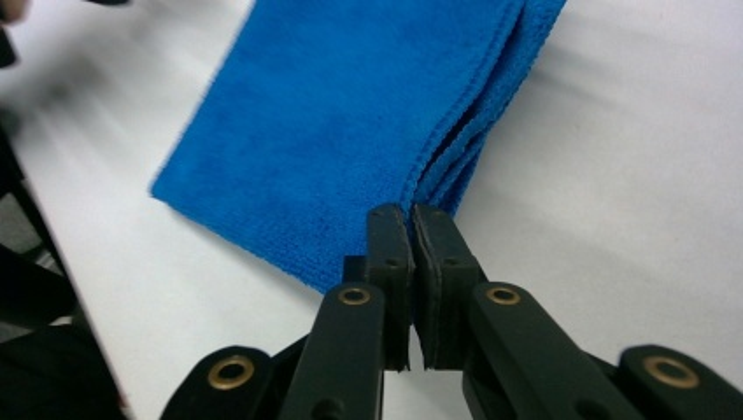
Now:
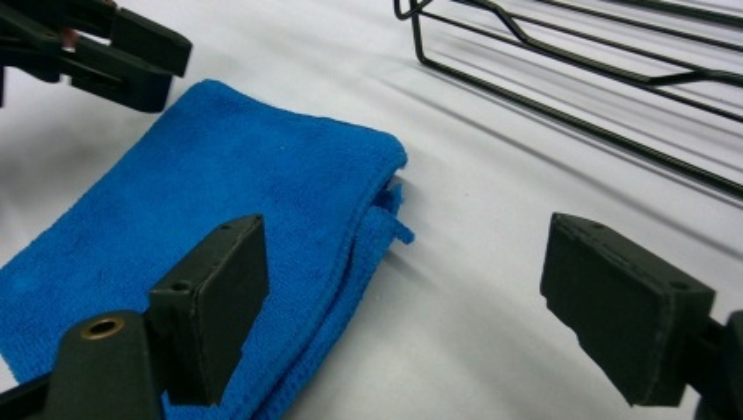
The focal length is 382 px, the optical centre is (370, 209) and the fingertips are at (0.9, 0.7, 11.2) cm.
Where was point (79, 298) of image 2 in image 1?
[240, 162]
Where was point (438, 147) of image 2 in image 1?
out of view
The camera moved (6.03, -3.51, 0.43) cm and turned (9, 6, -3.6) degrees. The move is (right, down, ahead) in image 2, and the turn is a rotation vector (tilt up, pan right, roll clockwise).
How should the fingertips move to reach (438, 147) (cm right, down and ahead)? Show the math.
Match in image 1: out of view, so can't triangulate
Depth ~ 19.1 cm
Right of the camera = (x - centre x) * depth / focal length = (438 - 370) * 19.1 / 382 = 3.4 cm
Down from the camera = (y - centre y) * depth / focal length = (147 - 209) * 19.1 / 382 = -3.1 cm
From the fingertips = (right, down, depth) - fingertips = (3.4, -3.1, 19.1) - (0.9, 0.7, 11.2) = (2.5, -3.8, 7.9) cm
Would the fingertips close on that exact spot? no
